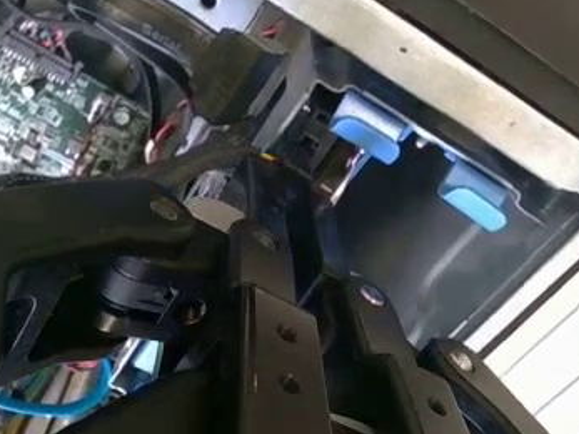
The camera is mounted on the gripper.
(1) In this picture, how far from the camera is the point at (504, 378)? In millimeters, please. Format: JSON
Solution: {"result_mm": 388}
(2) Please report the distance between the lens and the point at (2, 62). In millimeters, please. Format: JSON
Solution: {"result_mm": 283}
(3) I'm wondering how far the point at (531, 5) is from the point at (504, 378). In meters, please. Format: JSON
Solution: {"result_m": 0.305}
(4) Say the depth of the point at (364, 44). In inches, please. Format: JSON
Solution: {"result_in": 5.1}
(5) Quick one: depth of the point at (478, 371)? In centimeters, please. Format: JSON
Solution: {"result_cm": 12.0}
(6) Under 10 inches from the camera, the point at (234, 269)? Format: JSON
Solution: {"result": true}
